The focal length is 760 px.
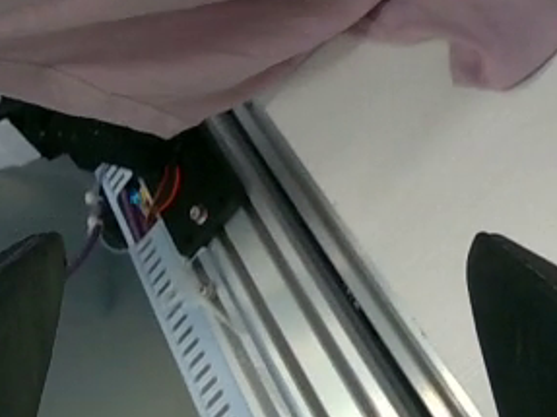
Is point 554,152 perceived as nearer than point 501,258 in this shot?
No

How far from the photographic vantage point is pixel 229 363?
20.43 inches

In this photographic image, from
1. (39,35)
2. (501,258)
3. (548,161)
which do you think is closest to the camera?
(501,258)

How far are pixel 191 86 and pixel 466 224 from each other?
7.04 inches

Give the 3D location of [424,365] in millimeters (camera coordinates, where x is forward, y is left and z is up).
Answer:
(424, -80, -85)

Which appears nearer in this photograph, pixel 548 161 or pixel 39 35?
pixel 39 35

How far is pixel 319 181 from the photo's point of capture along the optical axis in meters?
0.499

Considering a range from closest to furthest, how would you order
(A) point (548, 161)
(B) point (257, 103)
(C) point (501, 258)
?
(C) point (501, 258) → (A) point (548, 161) → (B) point (257, 103)

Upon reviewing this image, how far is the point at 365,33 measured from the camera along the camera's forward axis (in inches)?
19.56

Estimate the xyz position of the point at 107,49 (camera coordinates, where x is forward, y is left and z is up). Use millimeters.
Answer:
(413, 94, 88)

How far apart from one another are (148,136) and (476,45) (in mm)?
242

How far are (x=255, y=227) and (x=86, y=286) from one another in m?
0.195

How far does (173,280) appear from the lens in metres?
0.572

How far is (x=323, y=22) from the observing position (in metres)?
0.483

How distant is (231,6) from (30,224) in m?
0.380

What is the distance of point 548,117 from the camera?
40.1cm

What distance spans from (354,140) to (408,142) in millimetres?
41

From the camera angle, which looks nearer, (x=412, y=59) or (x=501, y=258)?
(x=501, y=258)

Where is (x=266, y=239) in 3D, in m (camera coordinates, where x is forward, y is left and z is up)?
(0.522, 0.008, -0.020)

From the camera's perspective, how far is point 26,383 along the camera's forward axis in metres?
0.129

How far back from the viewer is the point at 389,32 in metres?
0.485

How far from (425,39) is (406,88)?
32mm

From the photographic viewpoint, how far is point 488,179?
41.8cm
